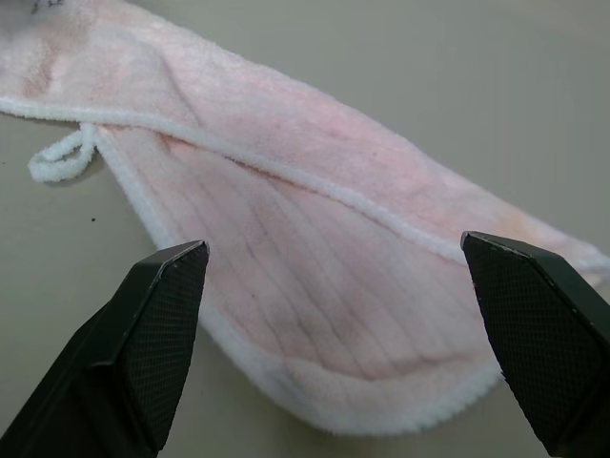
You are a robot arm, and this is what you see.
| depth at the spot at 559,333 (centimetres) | 6.4 |
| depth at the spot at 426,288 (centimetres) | 16.8 |
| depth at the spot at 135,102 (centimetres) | 22.3 |
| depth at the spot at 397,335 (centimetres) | 15.5 |
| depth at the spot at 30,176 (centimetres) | 19.3 |
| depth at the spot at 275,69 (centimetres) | 26.5 |
